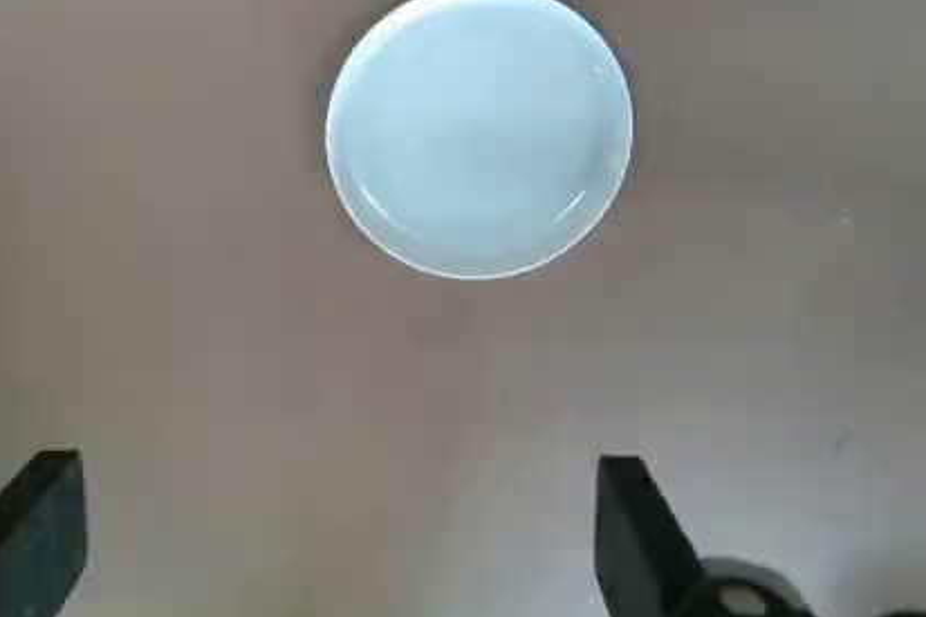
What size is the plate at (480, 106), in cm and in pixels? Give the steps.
Physical span ~ 18.7 cm
Opposite edges: (371, 239), (587, 23)
Apparent span = sqrt((587 - 371)**2 + (239 - 23)**2) = 305 px
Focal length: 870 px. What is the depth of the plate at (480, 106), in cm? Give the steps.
Distance = focal length * physical span / apparent span = 870 * 18.7 / 305 = 53.3 cm
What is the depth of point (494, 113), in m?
0.54
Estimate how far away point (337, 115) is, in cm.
52.9
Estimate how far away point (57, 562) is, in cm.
13.1
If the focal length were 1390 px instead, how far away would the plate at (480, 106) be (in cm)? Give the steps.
Distance = focal length * physical span / apparent span = 1390 * 18.7 / 305 = 85.2 cm
